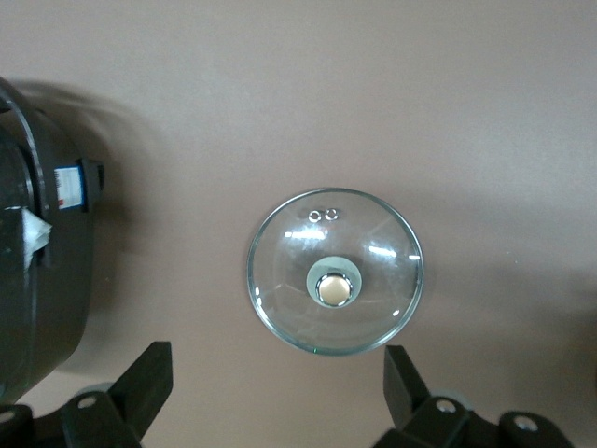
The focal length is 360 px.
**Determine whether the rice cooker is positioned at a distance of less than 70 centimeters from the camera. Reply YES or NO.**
YES.

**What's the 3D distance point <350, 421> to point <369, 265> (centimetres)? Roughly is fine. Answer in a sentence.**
Point <350, 421> and point <369, 265> sit about 25 centimeters from each other.

